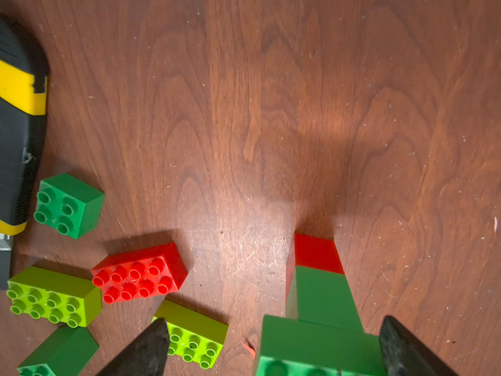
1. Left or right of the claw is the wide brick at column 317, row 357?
Right.
